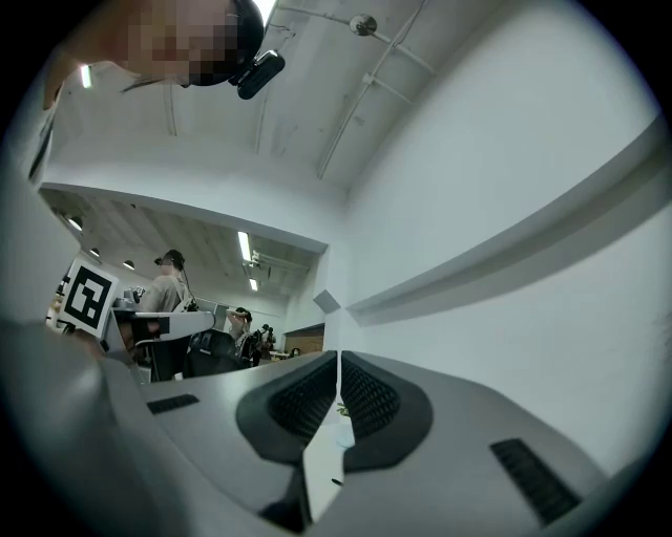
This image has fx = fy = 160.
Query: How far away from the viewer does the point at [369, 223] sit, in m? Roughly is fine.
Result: 1.31 metres.
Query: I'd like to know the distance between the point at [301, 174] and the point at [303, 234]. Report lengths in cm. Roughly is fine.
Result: 102 centimetres.
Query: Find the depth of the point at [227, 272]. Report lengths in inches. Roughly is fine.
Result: 238 inches.
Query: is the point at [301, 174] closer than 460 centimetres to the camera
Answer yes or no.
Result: Yes.
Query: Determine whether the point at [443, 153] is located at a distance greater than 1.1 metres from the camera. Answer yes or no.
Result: No.
